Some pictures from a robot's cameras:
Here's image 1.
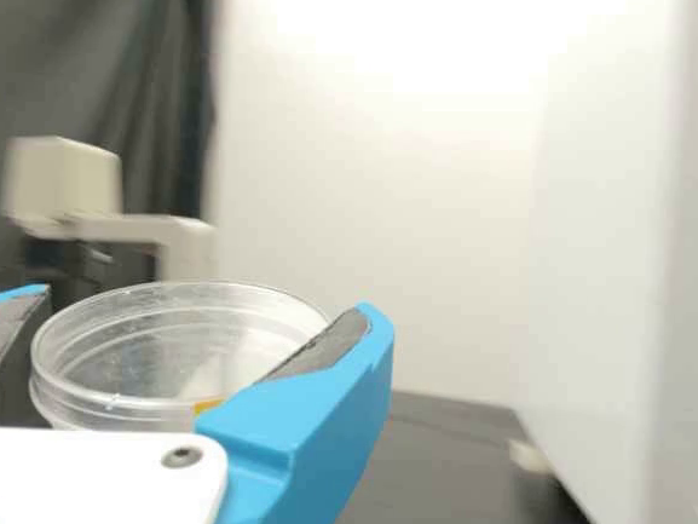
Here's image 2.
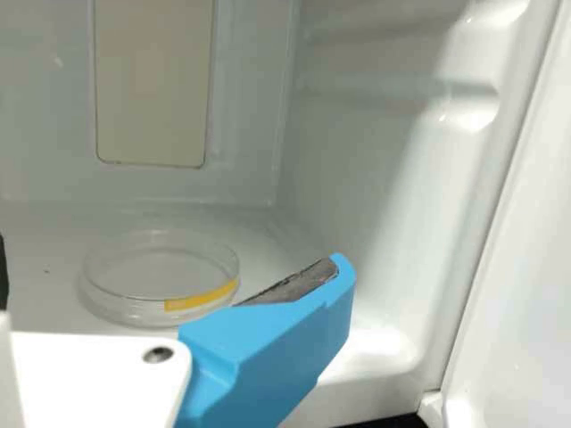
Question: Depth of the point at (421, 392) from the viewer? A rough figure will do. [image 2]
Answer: Roughly 224mm.

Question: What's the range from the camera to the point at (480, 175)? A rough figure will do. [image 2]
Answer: 186mm, roughly.

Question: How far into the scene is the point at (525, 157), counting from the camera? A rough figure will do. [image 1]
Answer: Maybe 1100mm.

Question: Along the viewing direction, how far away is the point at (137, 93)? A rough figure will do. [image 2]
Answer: Looks like 374mm.

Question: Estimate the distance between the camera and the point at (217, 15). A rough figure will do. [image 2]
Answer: It's roughly 371mm from the lens.

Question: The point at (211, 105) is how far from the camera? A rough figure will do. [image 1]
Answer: Somewhere near 1349mm.

